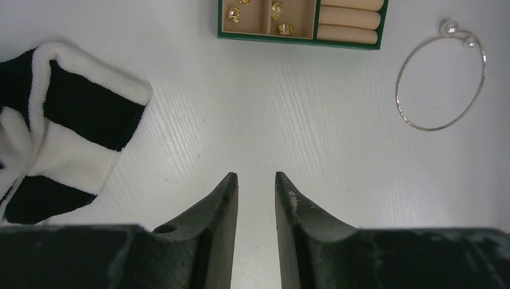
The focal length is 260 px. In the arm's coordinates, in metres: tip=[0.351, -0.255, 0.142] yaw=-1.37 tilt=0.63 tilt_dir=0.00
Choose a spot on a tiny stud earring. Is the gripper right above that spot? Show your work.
Tiny stud earring: pixel (285, 28)
Where the gripper would land: (239, 130)
Error right in the picture ≈ 0.047 m
Error up in the picture ≈ 0.099 m
Picture right, in the arm's axes = (cos(yaw), sin(yaw)) = (cos(-1.37), sin(-1.37)) = (0.199, -0.980)
Picture up, in the arm's axes = (-sin(yaw), cos(yaw)) = (0.980, 0.199)
Move = error right × picture right + error up × picture up = 0.047 × (0.199, -0.980) + 0.099 × (0.980, 0.199) = (0.106, -0.026) m
New position = tip + move = (0.351, -0.255) + (0.106, -0.026) = (0.457, -0.281) m
Distance to move = √(0.106² + (-0.026)²) = 0.109 m
Lined up (within 0.02 m)? 0.109 ≥ 0.02, so no
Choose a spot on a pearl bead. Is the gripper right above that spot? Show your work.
Pearl bead: pixel (448, 28)
Where the gripper would land: (239, 130)
Error right in the picture ≈ 0.219 m
Error up in the picture ≈ 0.102 m
Picture right, in the arm's axes = (cos(yaw), sin(yaw)) = (cos(-1.37), sin(-1.37)) = (0.199, -0.980)
Picture up, in the arm's axes = (-sin(yaw), cos(yaw)) = (0.980, 0.199)
Move = error right × picture right + error up × picture up = 0.219 × (0.199, -0.980) + 0.102 × (0.980, 0.199) = (0.144, -0.194) m
New position = tip + move = (0.351, -0.255) + (0.144, -0.194) = (0.495, -0.449) m
Distance to move = √(0.144² + (-0.194)²) = 0.242 m
Lined up (within 0.02 m)? 0.242 ≥ 0.02, so no
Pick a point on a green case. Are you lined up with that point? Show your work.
Green case: pixel (224, 35)
Where the gripper would land: (239, 130)
Error right in the picture ≈ -0.012 m
Error up in the picture ≈ 0.089 m
Picture right, in the arm's axes = (cos(yaw), sin(yaw)) = (cos(-1.37), sin(-1.37)) = (0.199, -0.980)
Picture up, in the arm's axes = (-sin(yaw), cos(yaw)) = (0.980, 0.199)
Move = error right × picture right + error up × picture up = -0.012 × (0.199, -0.980) + 0.089 × (0.980, 0.199) = (0.085, 0.029) m
New position = tip + move = (0.351, -0.255) + (0.085, 0.029) = (0.436, -0.226) m
Distance to move = √(0.085² + 0.029²) = 0.090 m
Lined up (within 0.02 m)? 0.090 ≥ 0.02, so no
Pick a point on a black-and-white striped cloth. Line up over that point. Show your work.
Black-and-white striped cloth: pixel (73, 103)
Where the gripper would land: (239, 130)
Error right in the picture ≈ -0.149 m
Error up in the picture ≈ 0.033 m
Picture right, in the arm's axes = (cos(yaw), sin(yaw)) = (cos(-1.37), sin(-1.37)) = (0.199, -0.980)
Picture up, in the arm's axes = (-sin(yaw), cos(yaw)) = (0.980, 0.199)
Move = error right × picture right + error up × picture up = -0.149 × (0.199, -0.980) + 0.033 × (0.980, 0.199) = (0.003, 0.153) m
New position = tip + move = (0.351, -0.255) + (0.003, 0.153) = (0.354, -0.102) m
Distance to move = √(0.003² + 0.153²) = 0.153 m
Lined up already (within 0.02 m)? 0.153 ≥ 0.02, so no
